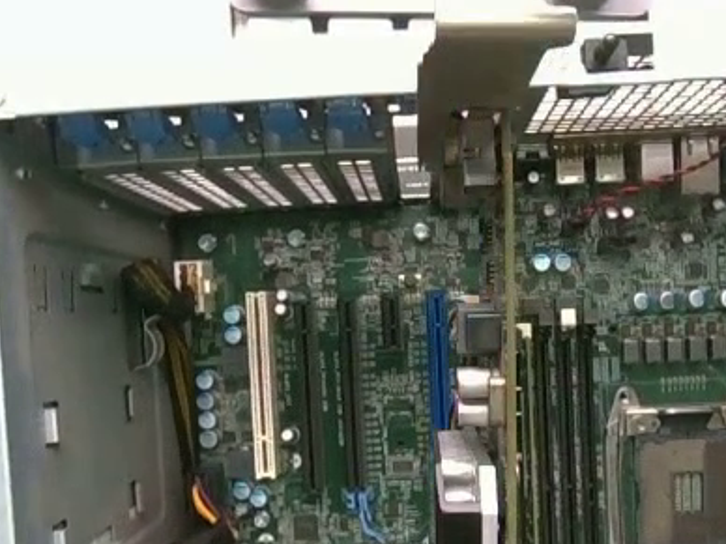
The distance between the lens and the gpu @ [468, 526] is 12.6 centimeters.
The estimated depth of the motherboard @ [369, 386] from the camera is 34.4 centimeters.
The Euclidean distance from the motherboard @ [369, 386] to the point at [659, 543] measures 15.6 centimeters.
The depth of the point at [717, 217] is 33.7 centimeters.
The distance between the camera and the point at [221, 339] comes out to 35.0 centimeters.
